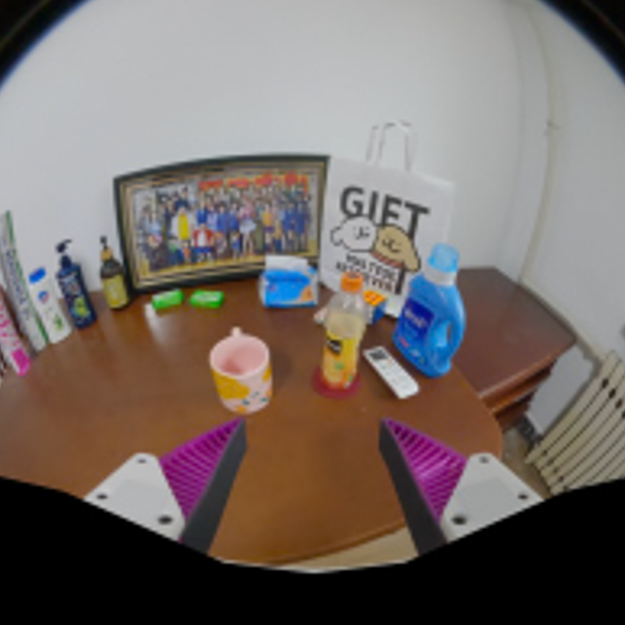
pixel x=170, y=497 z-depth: 0.068 m
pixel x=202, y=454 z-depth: 0.105 m
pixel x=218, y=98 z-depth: 0.578 m
